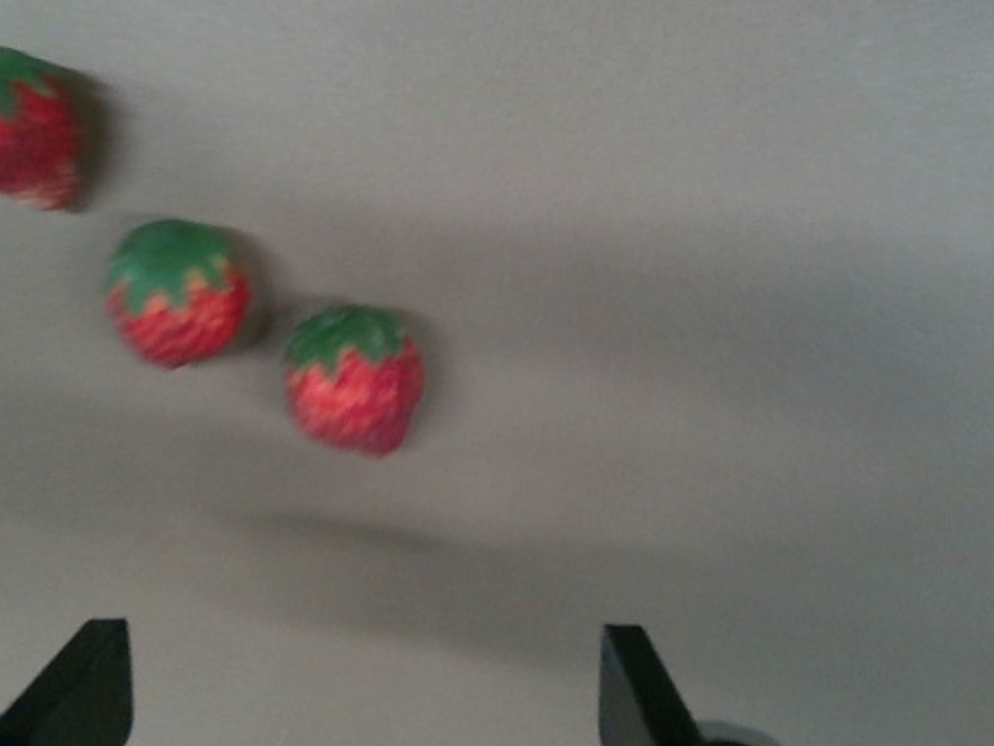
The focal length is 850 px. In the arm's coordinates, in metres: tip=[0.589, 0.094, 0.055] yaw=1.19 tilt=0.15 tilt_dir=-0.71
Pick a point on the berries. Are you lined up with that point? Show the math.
Berries: at (177, 292)
Spot straight below the gripper: (397, 509)
Offset right in the picture ≈ -0.044 m
Offset up in the picture ≈ 0.064 m
Picture right, in the arm's axes = (cos(yaw), sin(yaw)) = (cos(1.19), sin(1.19)) = (0.372, 0.928)
Picture up, in the arm's axes = (-sin(yaw), cos(yaw)) = (-0.928, 0.372)
Move = offset right · picture right + offset up · picture up = -0.044 · (0.372, 0.928) + 0.064 · (-0.928, 0.372) = (-0.076, -0.017) m
New position = tip + move = (0.589, 0.094) + (-0.076, -0.017) = (0.513, 0.077) m
Distance to move = √((-0.076)² + (-0.017)²) = 0.078 m
Lined up (within 0.02 m)? 0.078 ≥ 0.02, so no
